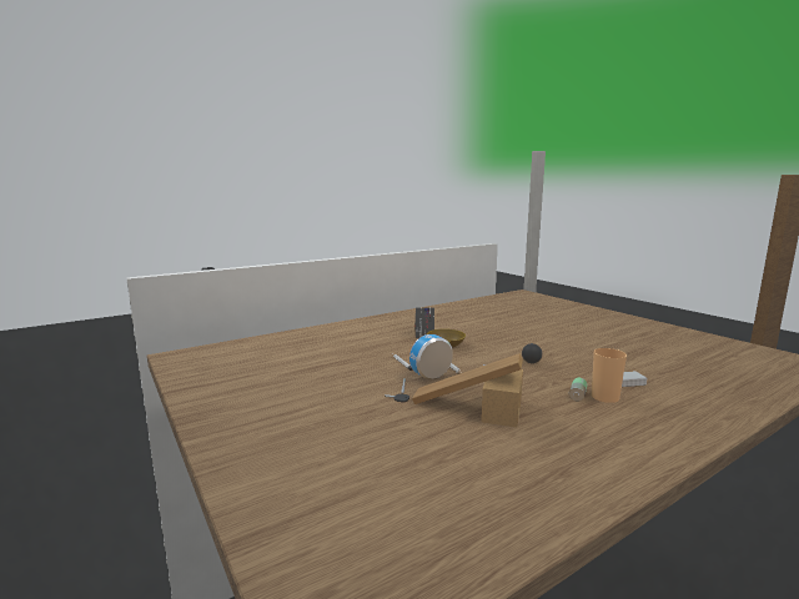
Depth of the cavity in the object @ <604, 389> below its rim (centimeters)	8 cm
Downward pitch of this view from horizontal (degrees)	14°
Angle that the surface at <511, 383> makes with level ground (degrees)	0°
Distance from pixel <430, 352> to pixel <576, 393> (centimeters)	27 cm
